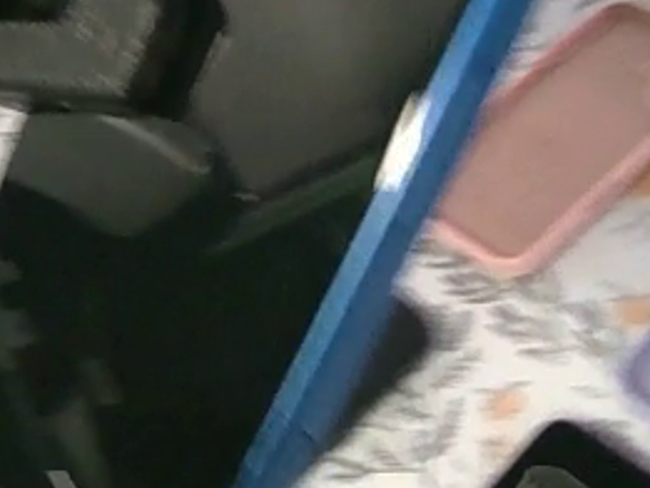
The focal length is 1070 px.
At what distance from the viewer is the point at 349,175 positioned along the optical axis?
0.343 ft

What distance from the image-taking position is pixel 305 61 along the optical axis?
111 mm

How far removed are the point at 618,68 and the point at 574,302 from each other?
0.125 m

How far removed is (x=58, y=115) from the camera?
0.142m

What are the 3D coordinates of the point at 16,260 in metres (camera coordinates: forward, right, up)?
(0.144, -0.043, -0.002)

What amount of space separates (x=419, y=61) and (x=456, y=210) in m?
0.389

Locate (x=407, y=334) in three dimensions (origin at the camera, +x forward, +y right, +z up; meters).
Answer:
(0.455, 0.032, -0.037)

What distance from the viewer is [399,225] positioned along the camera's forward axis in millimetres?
101

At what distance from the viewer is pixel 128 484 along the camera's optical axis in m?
0.121

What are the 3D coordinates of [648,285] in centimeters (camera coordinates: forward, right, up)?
(44.1, 12.4, -1.5)

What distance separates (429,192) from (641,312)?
353mm

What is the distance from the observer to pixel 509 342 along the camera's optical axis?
44.3 centimetres

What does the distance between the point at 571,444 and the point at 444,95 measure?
0.323 metres

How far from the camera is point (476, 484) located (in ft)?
1.352

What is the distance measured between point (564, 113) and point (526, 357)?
12.5 centimetres

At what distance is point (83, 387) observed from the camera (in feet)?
0.426

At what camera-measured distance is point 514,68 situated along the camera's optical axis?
1.741 ft
